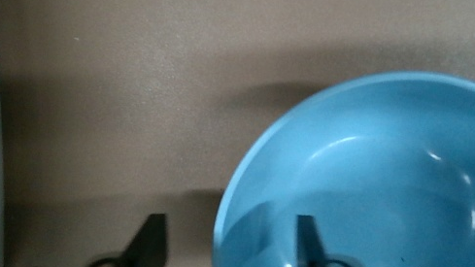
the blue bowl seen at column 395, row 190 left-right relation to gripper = Right.
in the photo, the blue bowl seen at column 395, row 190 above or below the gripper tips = Above.
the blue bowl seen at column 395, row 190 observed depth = 7 in.
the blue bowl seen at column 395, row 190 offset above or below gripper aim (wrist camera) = Up: 1 in.
